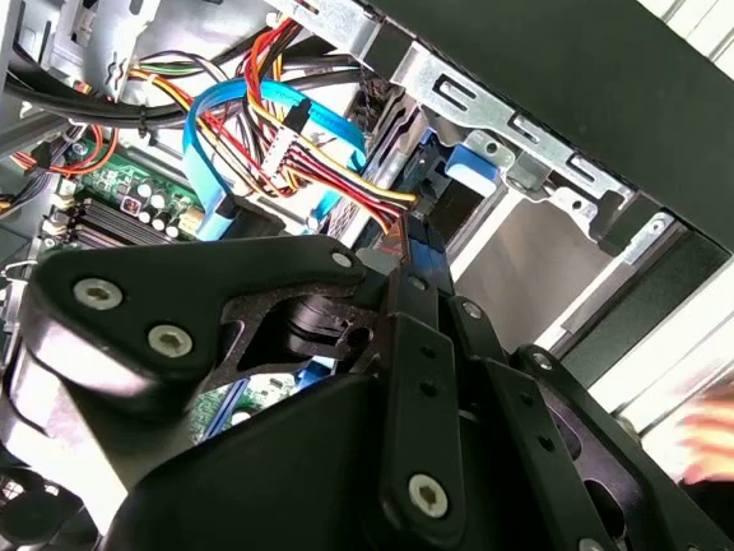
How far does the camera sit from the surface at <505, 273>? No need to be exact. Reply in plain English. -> In camera coordinates, the surface at <505, 273> has a depth of 28 cm.
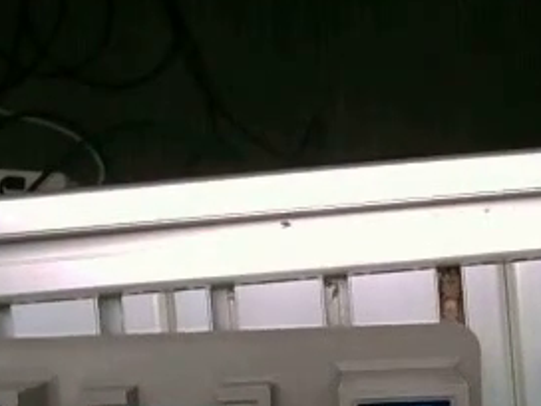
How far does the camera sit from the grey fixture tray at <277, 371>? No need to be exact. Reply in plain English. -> In camera coordinates, the grey fixture tray at <277, 371> has a depth of 27 cm.
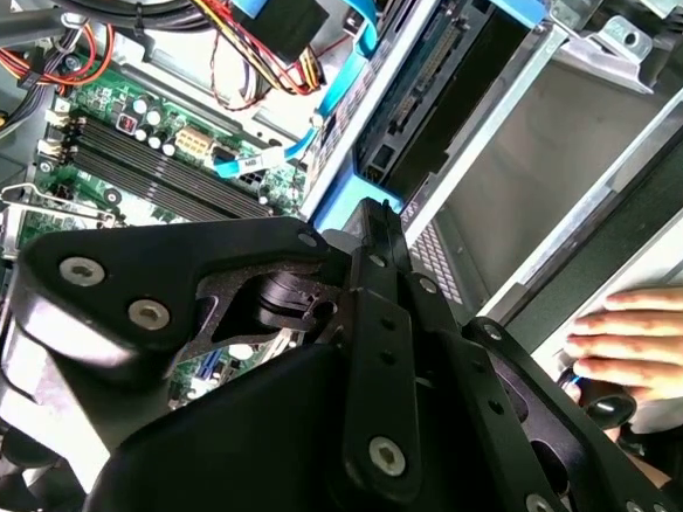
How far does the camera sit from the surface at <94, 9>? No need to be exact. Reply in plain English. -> In camera coordinates, the surface at <94, 9> has a depth of 21 cm.
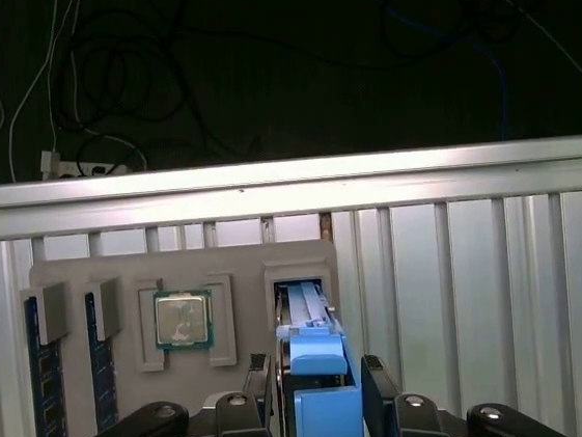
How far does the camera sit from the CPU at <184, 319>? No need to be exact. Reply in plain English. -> In camera coordinates, the CPU at <184, 319> has a depth of 26 cm.
